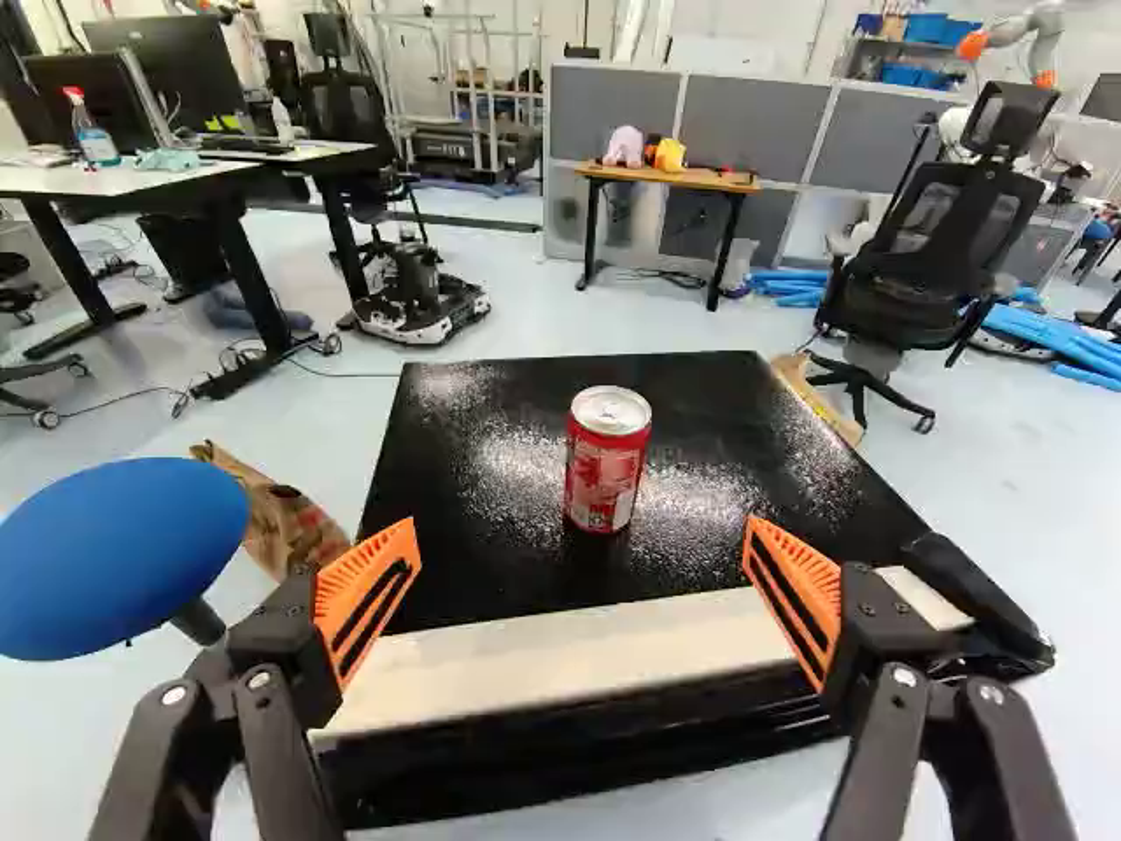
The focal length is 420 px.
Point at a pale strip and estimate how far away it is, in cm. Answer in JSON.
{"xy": [561, 659], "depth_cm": 25.6}
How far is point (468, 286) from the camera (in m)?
2.388
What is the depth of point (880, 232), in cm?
152.8
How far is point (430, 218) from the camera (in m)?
4.002
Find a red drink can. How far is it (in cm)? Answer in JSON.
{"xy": [608, 470], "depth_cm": 29.0}
